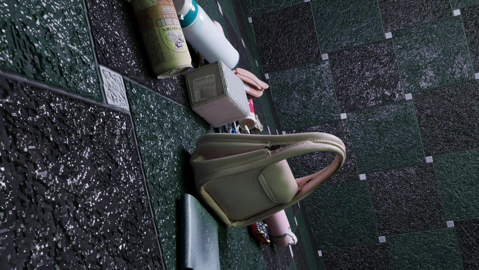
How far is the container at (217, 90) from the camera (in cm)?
66.8
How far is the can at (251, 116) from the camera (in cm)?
106.2
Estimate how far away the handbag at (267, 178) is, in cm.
55.4
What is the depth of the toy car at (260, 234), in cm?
81.0
